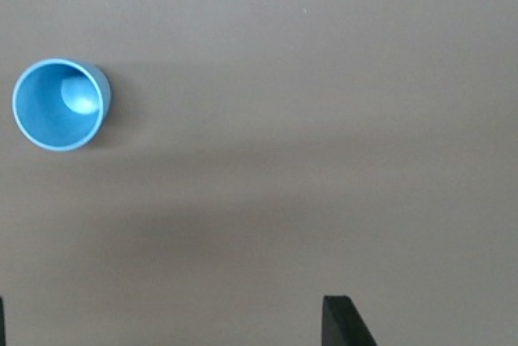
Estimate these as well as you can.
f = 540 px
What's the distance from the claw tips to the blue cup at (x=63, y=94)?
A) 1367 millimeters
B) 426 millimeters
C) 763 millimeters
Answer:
B)
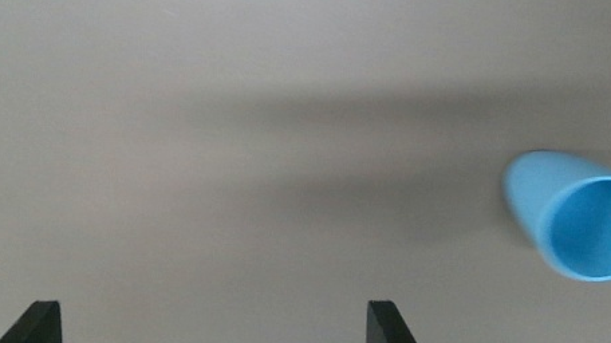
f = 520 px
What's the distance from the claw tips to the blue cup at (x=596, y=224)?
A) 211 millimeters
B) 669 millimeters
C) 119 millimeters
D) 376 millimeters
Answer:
D)
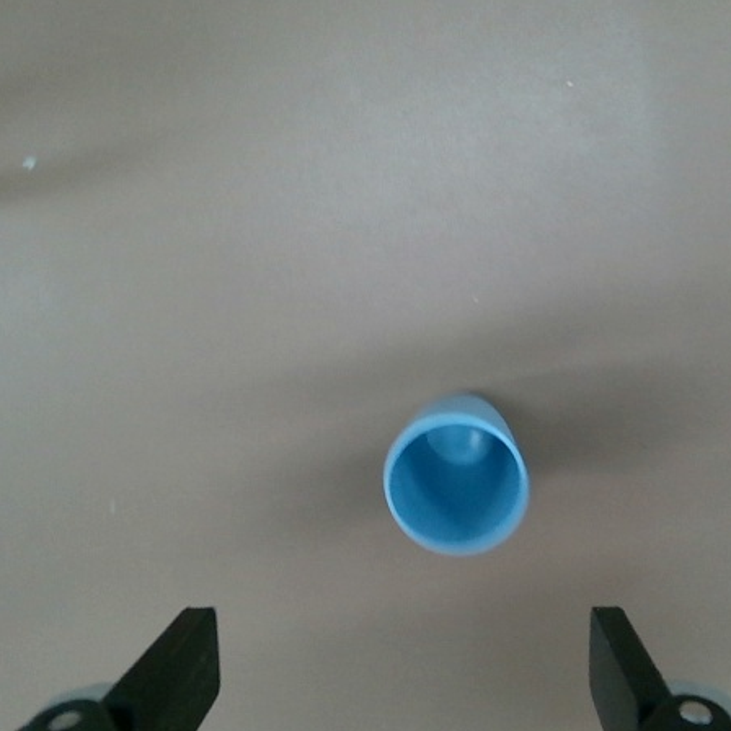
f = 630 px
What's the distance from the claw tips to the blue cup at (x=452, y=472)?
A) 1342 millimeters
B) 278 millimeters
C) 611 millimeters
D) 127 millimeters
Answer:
B)
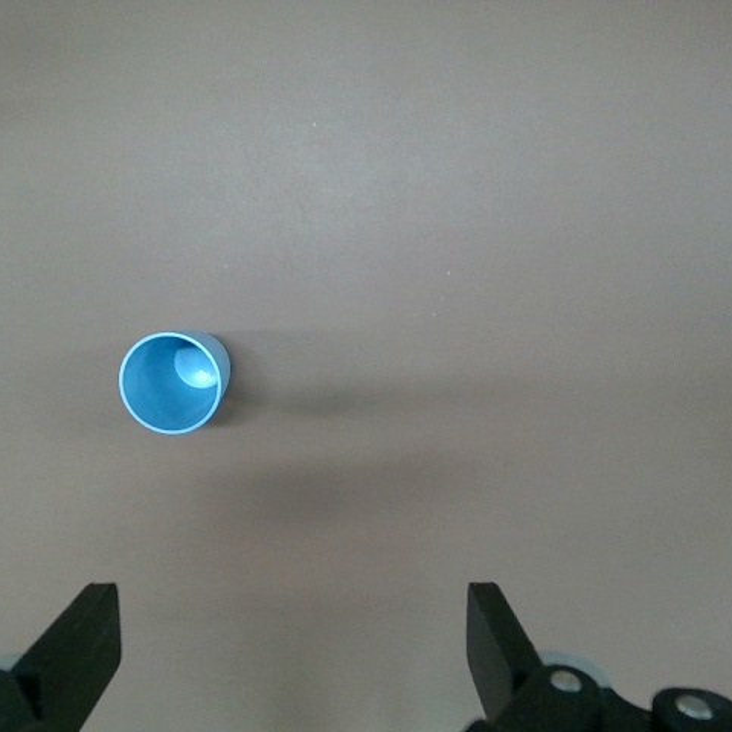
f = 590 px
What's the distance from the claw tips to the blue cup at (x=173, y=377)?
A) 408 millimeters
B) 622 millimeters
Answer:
A)
